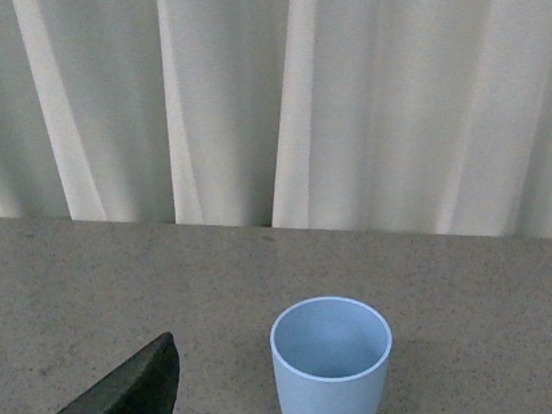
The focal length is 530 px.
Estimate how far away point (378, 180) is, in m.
0.665
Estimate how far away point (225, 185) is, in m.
0.651
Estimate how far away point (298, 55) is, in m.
0.543
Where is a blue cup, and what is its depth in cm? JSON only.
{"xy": [333, 341], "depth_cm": 39.9}
